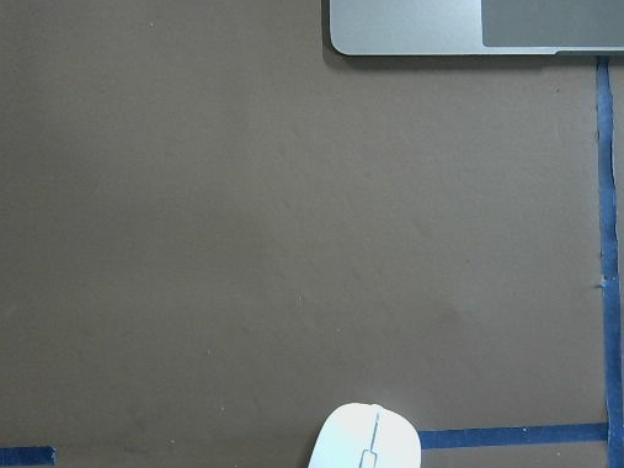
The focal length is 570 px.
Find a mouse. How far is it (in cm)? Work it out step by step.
Location: (366, 443)
Opposite edges: (315, 444), (420, 444)
Size in the image = 420 - 315 = 105 px
Actual size ~ 5.4 cm
Distance = focal length * actual size / size in the image = 570 * 5.4 / 105 = 29.3 cm
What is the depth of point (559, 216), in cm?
32.4
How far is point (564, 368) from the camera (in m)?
0.319
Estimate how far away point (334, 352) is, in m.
0.313
